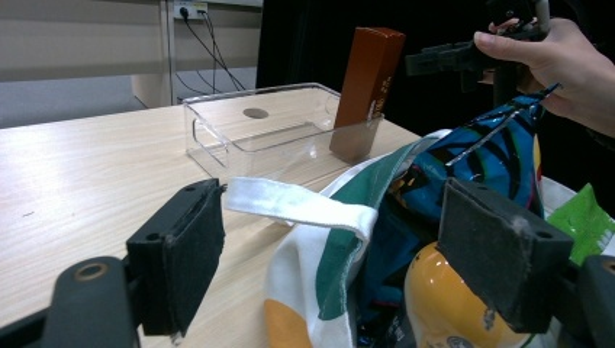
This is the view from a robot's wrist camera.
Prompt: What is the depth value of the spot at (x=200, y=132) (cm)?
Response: It's roughly 39.1 cm from the lens.

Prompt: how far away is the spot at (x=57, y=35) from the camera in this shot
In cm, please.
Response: 123.7 cm from the camera.

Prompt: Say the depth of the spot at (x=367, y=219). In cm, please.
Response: Roughly 17.6 cm from the viewpoint.

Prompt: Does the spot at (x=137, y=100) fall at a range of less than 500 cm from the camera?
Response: yes

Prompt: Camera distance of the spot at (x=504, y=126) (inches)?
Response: The camera is 7.1 in from the spot at (x=504, y=126).

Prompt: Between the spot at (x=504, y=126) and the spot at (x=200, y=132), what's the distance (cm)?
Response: They're about 32.4 cm apart.

